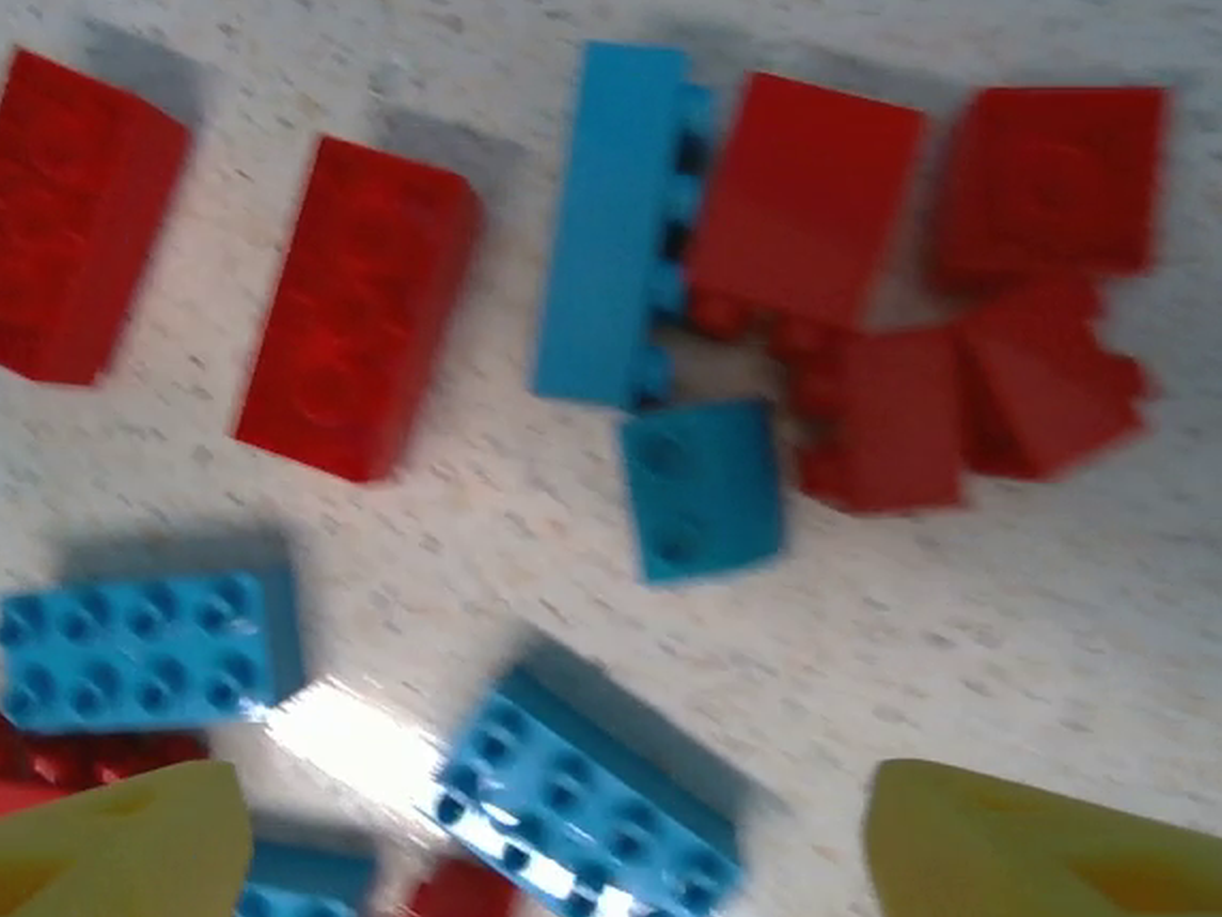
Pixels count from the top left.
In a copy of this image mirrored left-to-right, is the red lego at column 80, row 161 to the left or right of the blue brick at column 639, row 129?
right

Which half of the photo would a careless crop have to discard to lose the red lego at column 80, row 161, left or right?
left

